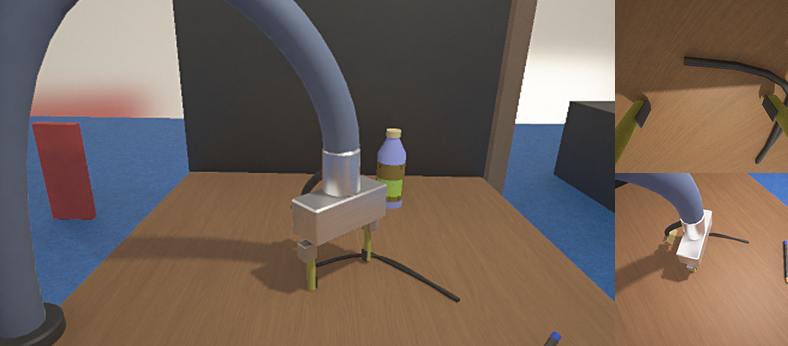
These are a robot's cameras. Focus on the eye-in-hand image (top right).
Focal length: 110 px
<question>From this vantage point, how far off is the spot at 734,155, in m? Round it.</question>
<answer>0.18</answer>
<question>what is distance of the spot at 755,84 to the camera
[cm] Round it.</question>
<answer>10</answer>
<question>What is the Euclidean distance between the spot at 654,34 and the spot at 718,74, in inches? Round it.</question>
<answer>2</answer>
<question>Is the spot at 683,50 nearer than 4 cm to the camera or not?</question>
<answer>No</answer>
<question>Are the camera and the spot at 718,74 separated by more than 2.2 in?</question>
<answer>Yes</answer>
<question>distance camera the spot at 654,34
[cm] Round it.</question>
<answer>7</answer>
